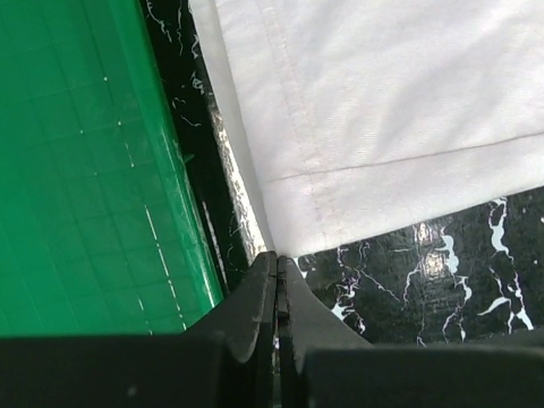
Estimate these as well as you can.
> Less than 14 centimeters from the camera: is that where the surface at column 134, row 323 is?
no
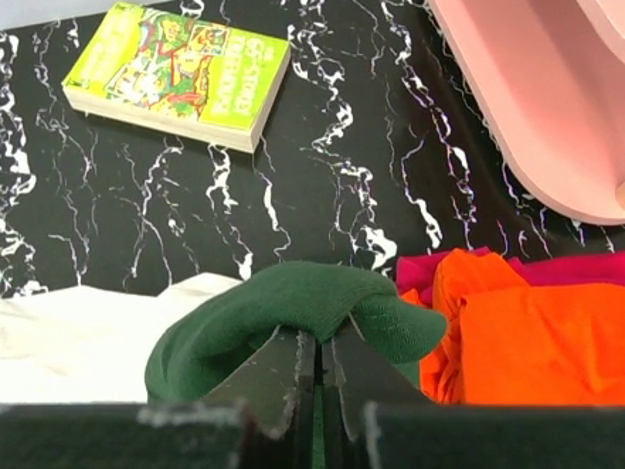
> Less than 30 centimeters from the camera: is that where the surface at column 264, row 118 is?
no
